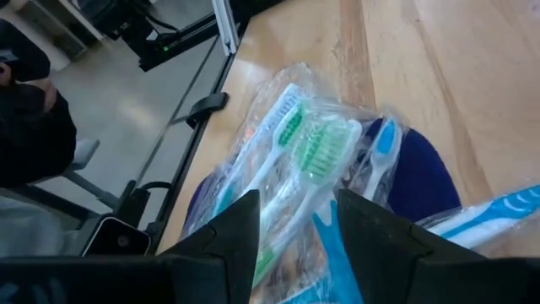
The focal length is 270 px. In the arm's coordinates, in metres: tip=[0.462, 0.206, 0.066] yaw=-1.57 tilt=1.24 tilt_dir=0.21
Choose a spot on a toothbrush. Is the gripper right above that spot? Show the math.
Toothbrush: pixel (386, 143)
Spot straight below the gripper: (349, 259)
Gap right in the picture: about 0.040 m
Gap up in the picture: about 0.050 m
Picture right, in the arm's axes = (cos(yaw), sin(yaw)) = (cos(-1.57), sin(-1.57)) = (0.001, -1.000)
Picture up, in the arm's axes = (-sin(yaw), cos(yaw)) = (1.000, 0.001)
Move = gap right * picture right + gap up * picture up = 0.040 * (0.001, -1.000) + 0.050 * (1.000, 0.001) = (0.050, -0.040) m
Target = tip + move = (0.462, 0.206) + (0.050, -0.040) = (0.512, 0.166) m
Length of the move = sqrt(0.050^2 + (-0.040)^2) = 0.064 m
Lined up (within 0.02 m)? 0.064 >= 0.02, so no
